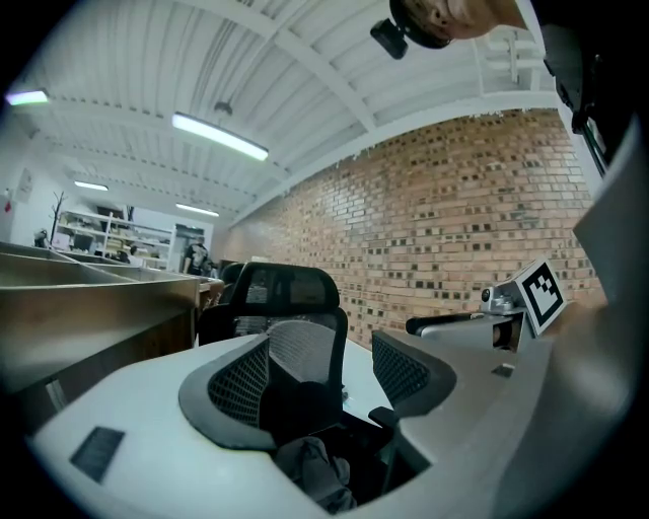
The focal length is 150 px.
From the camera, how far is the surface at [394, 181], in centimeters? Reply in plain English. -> From where the picture was taken, the surface at [394, 181] is about 114.6 cm away.
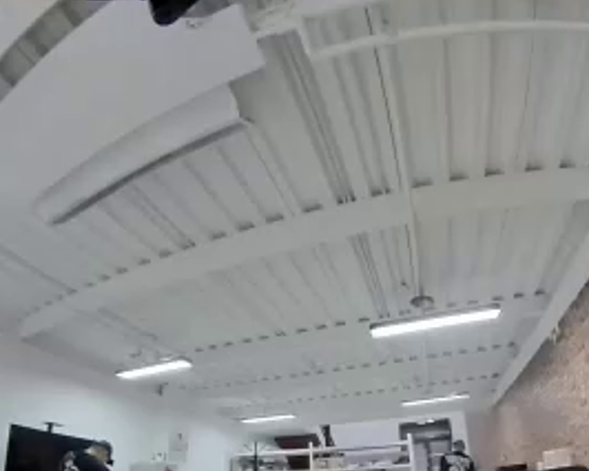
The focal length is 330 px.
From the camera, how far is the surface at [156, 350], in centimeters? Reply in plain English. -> From where the picture was taken, the surface at [156, 350] is about 414.2 cm away.
